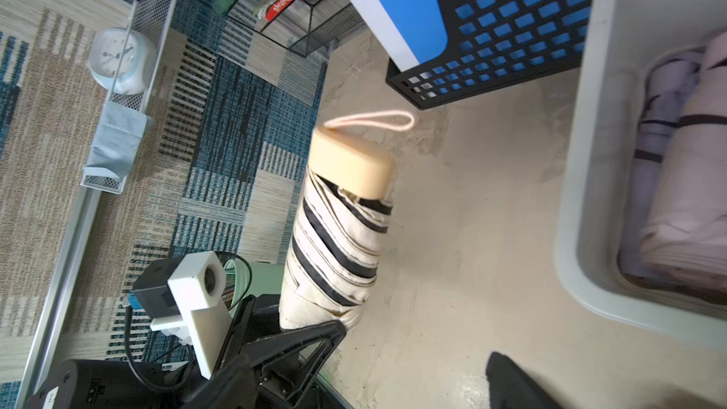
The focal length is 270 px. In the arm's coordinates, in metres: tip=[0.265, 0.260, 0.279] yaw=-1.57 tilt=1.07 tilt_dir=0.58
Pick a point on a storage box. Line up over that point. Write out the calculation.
Storage box: pixel (653, 16)
Where the gripper would land: (563, 344)
Gap right in the image ≈ 0.120 m
Gap up in the image ≈ 0.206 m
Image right, in the arm's axes = (cos(yaw), sin(yaw)) = (cos(-1.57), sin(-1.57)) = (0.001, -1.000)
Image up, in the arm's axes = (-sin(yaw), cos(yaw)) = (1.000, 0.001)
Move = gap right * image right + gap up * image up = 0.120 * (0.001, -1.000) + 0.206 * (1.000, 0.001) = (0.206, -0.120) m
Target = tip + move = (0.265, 0.260) + (0.206, -0.120) = (0.471, 0.140) m
Length of the move = sqrt(0.206^2 + (-0.120)^2) = 0.238 m
Lined up already (within 0.02 m)? 0.238 >= 0.02, so no
